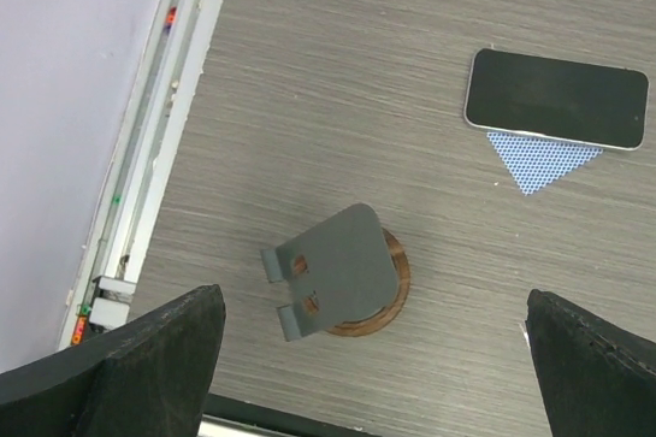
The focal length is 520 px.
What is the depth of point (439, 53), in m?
0.446
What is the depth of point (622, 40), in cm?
44.2
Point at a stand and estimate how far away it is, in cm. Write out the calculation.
Pixel: (340, 272)
Edges: (315, 226), (346, 321)
Apparent span = √((346 − 315)² + (321 − 226)²) = 100 px
Physical span ≈ 6.8 cm
Depth = focal length × physical span / apparent span = 520 × 6.8 / 100 = 35.4 cm
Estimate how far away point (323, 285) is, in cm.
35.4
